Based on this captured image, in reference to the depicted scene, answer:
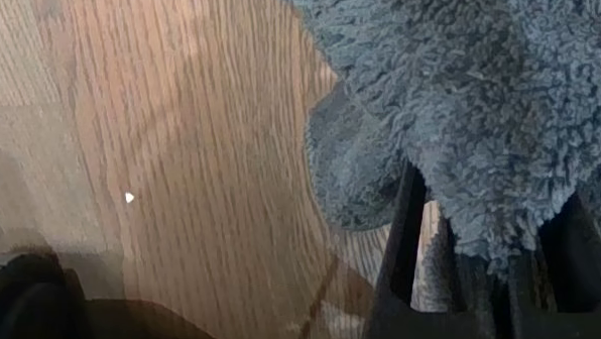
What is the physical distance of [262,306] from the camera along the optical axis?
0.558 m

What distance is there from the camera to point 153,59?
48.3 cm

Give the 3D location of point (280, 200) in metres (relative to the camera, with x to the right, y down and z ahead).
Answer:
(-0.013, 0.024, 0.512)

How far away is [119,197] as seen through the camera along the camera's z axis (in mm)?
540

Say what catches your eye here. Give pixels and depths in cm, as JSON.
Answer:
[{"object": "floor", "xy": [81, 20], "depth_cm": 48.3}]

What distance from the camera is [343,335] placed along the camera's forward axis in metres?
0.554

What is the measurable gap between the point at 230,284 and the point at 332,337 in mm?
96

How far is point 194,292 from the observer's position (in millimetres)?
566

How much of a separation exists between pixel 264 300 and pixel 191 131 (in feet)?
0.508

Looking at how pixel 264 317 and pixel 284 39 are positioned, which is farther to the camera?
pixel 264 317

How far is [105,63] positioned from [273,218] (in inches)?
6.58

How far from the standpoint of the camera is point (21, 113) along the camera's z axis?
524mm

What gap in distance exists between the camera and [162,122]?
0.504 m

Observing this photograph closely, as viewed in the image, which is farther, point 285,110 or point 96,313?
point 96,313

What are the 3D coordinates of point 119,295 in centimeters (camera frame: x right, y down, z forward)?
(-14.6, 10.4, 58.1)

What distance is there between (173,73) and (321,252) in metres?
0.177

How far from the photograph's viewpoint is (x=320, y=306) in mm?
547
